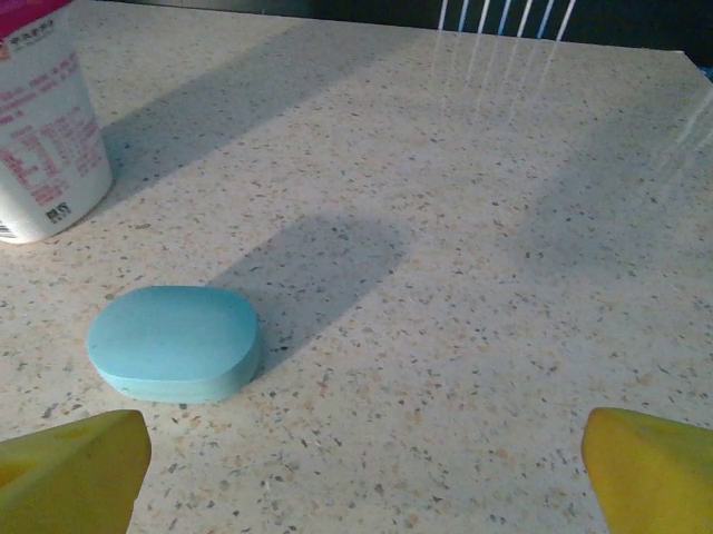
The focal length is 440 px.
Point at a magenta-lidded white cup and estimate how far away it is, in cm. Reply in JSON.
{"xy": [45, 122], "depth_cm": 17.9}
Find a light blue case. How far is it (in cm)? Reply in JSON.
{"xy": [175, 340], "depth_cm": 15.0}
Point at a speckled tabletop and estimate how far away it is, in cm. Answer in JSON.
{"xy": [468, 223], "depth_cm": 23.5}
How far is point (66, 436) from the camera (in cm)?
7.8
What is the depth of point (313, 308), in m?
0.194
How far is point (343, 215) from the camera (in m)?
0.234
